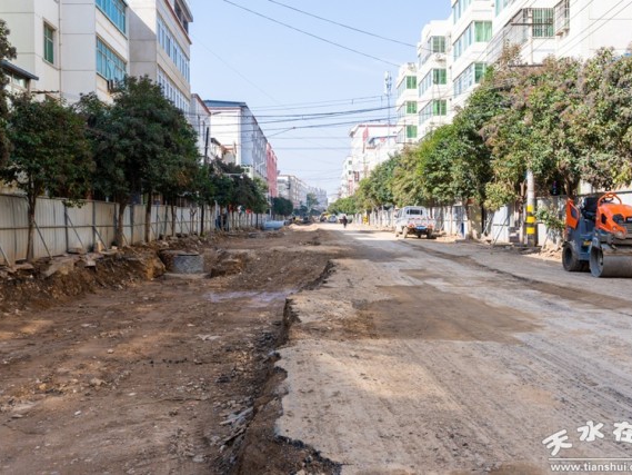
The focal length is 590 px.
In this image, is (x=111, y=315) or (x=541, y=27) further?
(x=541, y=27)

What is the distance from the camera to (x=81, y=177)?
16.8 metres

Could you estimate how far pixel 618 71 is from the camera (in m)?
17.7

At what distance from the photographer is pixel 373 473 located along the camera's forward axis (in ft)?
11.6

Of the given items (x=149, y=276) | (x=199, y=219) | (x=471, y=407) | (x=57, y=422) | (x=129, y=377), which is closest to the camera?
(x=471, y=407)

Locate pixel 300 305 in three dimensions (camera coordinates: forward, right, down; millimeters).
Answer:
(10409, -274, 1197)

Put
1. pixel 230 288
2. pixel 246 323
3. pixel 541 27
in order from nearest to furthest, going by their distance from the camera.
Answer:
pixel 246 323 → pixel 230 288 → pixel 541 27

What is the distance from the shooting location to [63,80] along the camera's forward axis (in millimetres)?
27481

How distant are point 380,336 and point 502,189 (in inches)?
965

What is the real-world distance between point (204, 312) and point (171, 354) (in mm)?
4265

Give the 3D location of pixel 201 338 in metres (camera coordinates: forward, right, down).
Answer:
(9.94, -1.93, 1.70)

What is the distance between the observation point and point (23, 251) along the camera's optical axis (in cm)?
1614

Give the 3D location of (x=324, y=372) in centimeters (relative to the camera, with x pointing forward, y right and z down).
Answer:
(589, 9, 134)

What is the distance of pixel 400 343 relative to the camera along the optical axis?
757cm

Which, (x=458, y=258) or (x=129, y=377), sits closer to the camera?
(x=129, y=377)

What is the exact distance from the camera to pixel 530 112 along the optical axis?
72.0 feet

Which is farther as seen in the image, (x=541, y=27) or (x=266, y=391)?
(x=541, y=27)

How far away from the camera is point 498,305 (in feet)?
35.6

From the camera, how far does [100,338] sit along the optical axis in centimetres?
995

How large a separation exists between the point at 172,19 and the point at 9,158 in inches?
1420

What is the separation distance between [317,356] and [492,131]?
24561 mm

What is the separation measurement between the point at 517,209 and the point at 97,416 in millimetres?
30808

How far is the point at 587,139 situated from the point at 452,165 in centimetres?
1773
